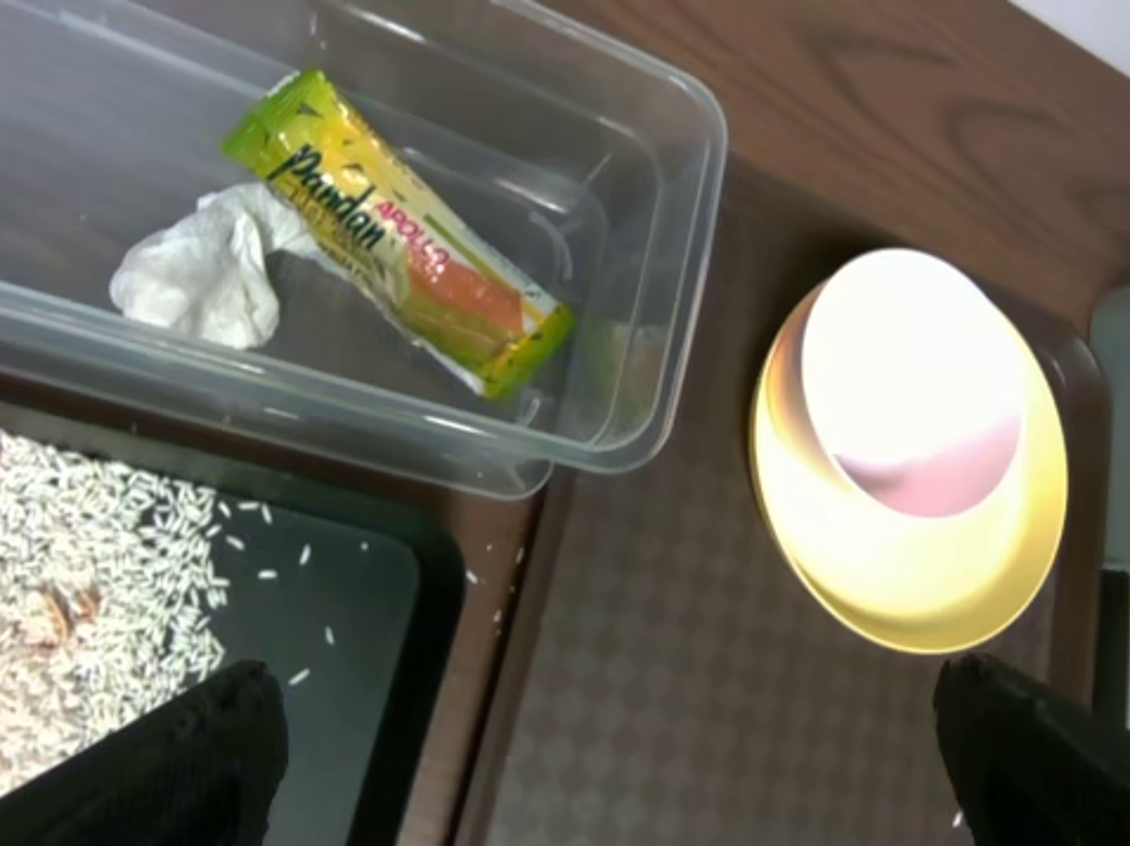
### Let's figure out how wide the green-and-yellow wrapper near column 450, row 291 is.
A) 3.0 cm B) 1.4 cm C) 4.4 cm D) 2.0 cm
C)

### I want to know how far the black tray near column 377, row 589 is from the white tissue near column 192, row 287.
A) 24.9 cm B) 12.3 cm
B)

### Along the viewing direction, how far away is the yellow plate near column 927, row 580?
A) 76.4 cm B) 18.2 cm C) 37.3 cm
C)

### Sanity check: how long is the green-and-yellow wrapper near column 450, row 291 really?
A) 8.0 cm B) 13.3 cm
B)

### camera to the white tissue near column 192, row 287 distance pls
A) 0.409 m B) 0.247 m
B)

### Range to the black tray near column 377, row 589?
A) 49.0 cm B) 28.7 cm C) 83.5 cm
B)

